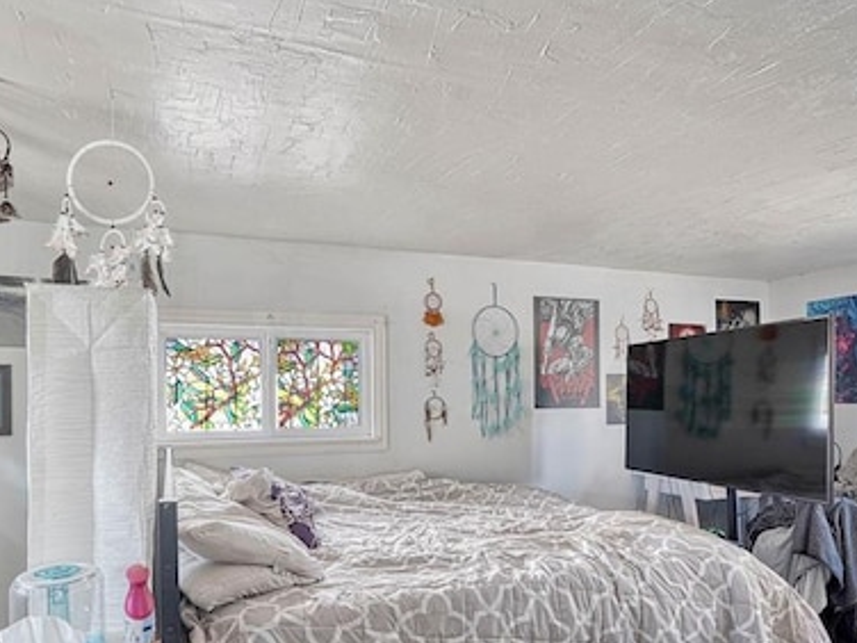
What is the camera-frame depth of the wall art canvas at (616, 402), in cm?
445.7
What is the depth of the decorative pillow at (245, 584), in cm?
175.9
